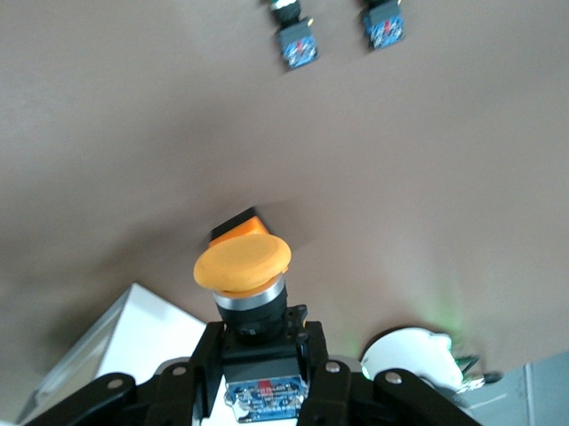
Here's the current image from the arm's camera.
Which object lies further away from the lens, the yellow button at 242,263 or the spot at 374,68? the spot at 374,68
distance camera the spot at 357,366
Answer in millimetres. 147 millimetres
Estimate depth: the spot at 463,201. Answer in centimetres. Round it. 51 centimetres
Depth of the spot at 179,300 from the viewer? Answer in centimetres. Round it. 53 centimetres
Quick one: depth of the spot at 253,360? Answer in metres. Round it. 0.14 metres
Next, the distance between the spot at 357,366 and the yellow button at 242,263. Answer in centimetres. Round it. 7 centimetres
